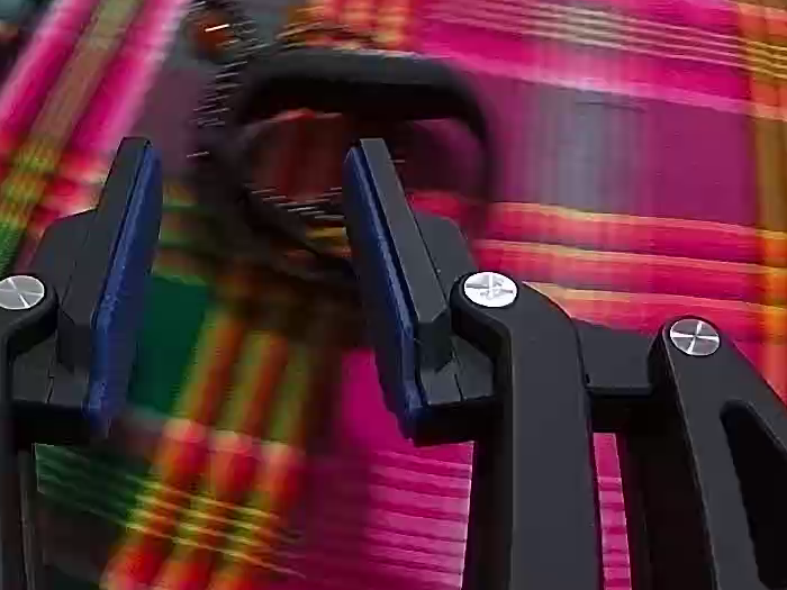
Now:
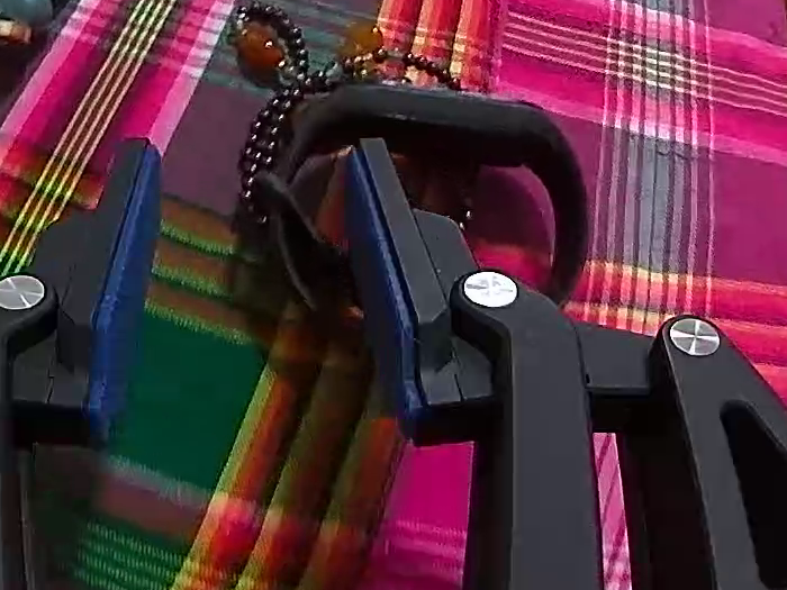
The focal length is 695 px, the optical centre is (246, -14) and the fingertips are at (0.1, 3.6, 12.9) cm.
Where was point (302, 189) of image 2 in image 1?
[250, 151]
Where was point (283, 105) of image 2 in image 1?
[229, 78]
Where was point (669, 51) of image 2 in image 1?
[602, 10]
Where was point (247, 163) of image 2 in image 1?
[198, 129]
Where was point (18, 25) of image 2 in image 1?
[1, 26]
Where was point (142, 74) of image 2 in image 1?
[113, 63]
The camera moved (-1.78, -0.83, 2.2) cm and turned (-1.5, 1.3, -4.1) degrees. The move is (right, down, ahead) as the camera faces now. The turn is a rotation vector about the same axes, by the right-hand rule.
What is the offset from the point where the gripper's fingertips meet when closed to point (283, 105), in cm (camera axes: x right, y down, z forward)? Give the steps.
Same point in image 1: (229, 78)
Lens distortion: small
With the camera's turn undone = (229, 78) rotated by (1.5, -1.3, 4.1) degrees = (207, 58)
Shift in x = 207 - 283 = -76 px
Pixels from centre = 207 - 246 = -39 px
Depth = (focal length · move right - pixels from centre · move ahead) / shift = (695 · (-1.78) - (-39) · 2.2) / (-76) = (-1237.1 - (-85.8)) / (-76) = -1151.3 / (-76) = 15.1 cm
Right of the camera = (x - centre x) · depth / focal length = (283 - 246) · 15.1 / 695 = 0.8 cm
Down from the camera = (y - centre y) · depth / focal length = (105 - (-14)) · 15.1 / 695 = 2.6 cm
From the fingertips = (right, down, depth) - fingertips = (0.8, 2.6, 15.1) - (0.1, 3.6, 12.9) = (0.7, -1.0, 2.2) cm
Between the fingers? no
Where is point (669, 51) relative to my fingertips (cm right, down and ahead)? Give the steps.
Same point in image 1: (602, 10)
Lens distortion: too large to triangulate
Depth by eye ≈ 16.4 cm
Right of the camera ≈ 11.6 cm
Down from the camera ≈ 1.8 cm
From the fingertips = (right, down, depth) - fingertips = (11.6, 1.8, 16.4) - (0.1, 3.6, 12.9) = (11.5, -1.8, 3.5) cm
Between the fingers? no
